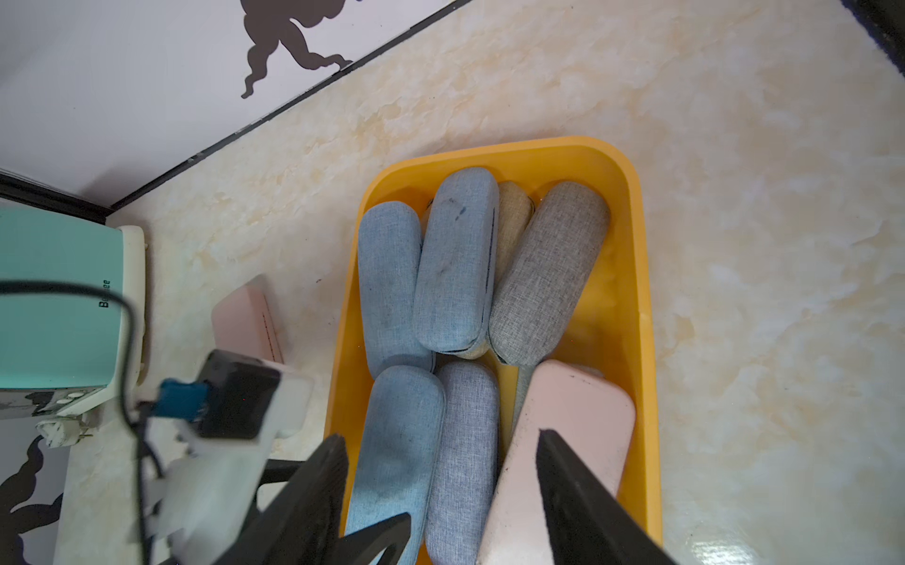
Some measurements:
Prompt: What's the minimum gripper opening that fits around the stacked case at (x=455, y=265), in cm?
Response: About 6.5 centimetres

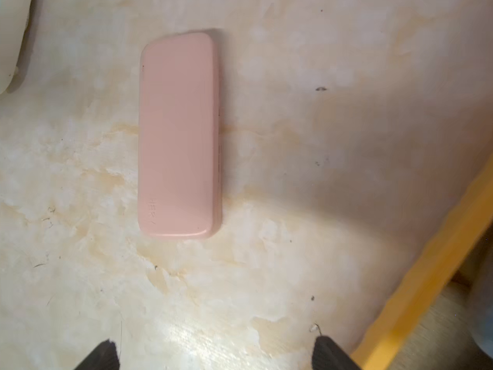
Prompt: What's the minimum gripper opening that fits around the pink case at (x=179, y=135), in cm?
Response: About 7.1 centimetres

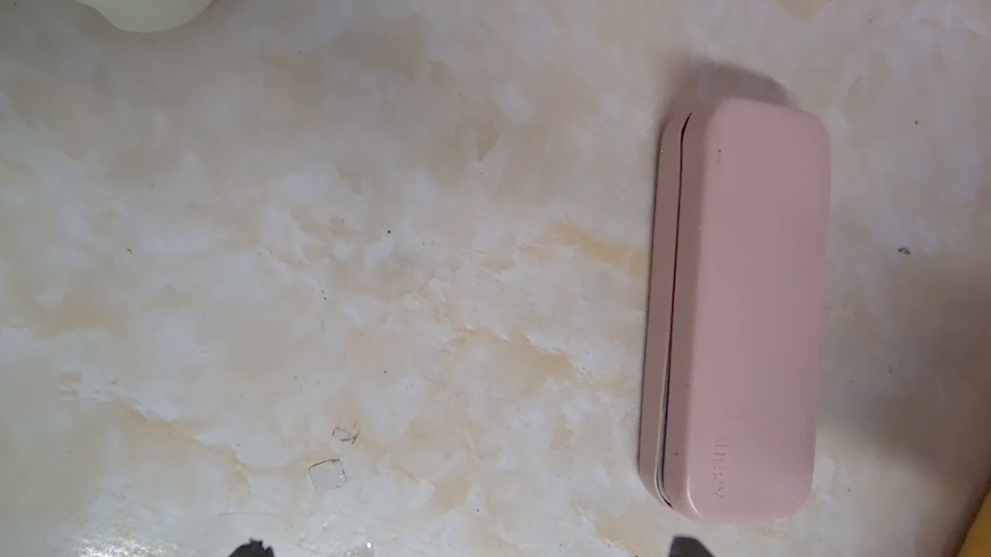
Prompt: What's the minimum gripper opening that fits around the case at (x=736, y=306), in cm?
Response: About 7.1 centimetres

